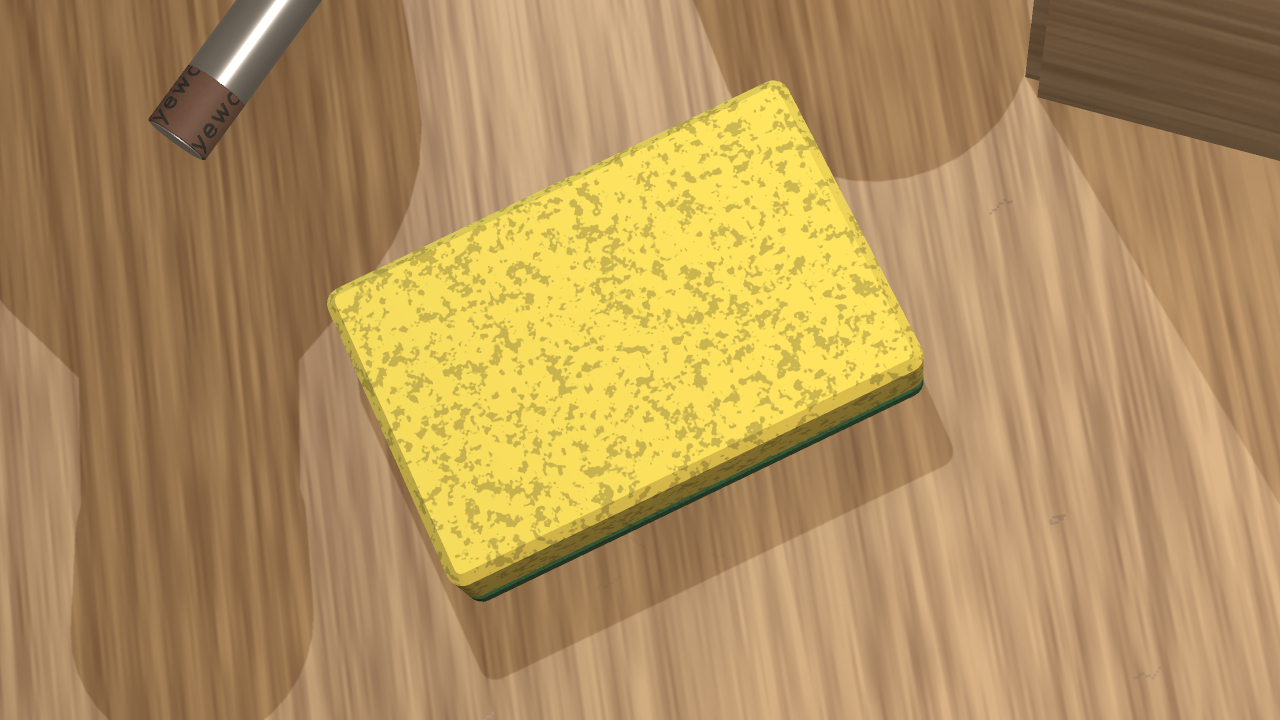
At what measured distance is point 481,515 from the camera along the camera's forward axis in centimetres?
46.5

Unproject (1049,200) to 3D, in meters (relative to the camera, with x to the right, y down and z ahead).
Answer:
(0.082, -0.032, 0.492)

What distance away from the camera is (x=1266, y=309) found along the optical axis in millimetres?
482

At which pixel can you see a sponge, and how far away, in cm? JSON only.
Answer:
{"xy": [626, 342], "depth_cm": 47.0}

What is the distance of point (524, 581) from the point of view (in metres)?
0.483

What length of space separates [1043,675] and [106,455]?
194 mm

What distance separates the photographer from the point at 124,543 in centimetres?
49.7

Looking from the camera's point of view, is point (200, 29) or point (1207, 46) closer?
point (1207, 46)

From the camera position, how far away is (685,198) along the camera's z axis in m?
0.475

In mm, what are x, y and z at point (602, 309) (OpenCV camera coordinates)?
(-7, -10, 472)

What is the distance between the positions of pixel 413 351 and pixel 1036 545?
0.127 meters

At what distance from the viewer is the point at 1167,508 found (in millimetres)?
475

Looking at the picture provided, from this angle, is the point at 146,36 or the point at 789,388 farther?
the point at 146,36

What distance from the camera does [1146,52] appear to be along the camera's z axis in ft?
1.497

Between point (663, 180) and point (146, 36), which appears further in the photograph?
point (146, 36)

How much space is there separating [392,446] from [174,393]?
0.058 meters

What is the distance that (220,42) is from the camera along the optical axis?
50.5cm

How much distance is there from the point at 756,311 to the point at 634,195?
3.4cm
